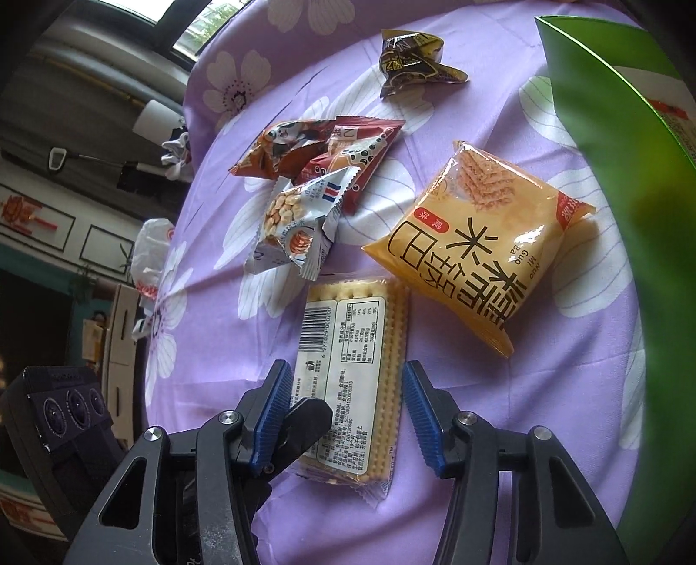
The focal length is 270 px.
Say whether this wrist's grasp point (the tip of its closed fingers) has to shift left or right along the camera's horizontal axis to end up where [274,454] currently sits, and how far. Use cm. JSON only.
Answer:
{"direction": "left", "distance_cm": 2.8}

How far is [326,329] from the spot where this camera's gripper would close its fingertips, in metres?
0.023

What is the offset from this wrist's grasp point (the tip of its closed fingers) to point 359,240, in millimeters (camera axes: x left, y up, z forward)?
(-7, 71, 34)

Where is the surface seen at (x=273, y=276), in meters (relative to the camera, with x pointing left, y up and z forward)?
(0.057, 0.017, 0.204)

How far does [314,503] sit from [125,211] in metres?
2.559

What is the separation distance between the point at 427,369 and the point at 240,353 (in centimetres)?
15.1

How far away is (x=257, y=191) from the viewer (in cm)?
26.4

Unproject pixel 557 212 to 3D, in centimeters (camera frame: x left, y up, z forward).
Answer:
(-8.0, 3.2, 7.4)

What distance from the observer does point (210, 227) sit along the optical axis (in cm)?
30.3

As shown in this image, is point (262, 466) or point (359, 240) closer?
point (262, 466)

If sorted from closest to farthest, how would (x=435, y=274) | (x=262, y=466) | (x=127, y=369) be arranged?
1. (x=262, y=466)
2. (x=435, y=274)
3. (x=127, y=369)

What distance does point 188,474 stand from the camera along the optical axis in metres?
0.062

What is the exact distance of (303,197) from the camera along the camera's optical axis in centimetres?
14.4

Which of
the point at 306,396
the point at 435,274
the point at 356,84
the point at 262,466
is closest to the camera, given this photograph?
the point at 262,466

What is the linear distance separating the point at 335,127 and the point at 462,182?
5.51 inches

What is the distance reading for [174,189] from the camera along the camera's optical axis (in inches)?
42.47

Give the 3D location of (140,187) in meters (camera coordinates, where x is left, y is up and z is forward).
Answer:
(0.997, 0.537, 0.938)

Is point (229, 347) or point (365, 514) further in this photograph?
point (229, 347)

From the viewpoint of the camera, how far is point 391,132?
0.160 metres

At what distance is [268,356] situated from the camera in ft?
0.592

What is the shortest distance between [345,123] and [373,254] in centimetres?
13.9

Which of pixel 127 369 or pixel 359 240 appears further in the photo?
pixel 127 369

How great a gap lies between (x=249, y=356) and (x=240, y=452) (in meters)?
0.135

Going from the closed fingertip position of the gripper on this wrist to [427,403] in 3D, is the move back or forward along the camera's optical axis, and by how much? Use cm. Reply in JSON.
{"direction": "back", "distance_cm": 4.5}

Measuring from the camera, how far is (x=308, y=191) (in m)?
0.144

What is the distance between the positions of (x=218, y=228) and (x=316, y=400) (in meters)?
0.262

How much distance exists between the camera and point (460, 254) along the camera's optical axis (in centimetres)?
9.4
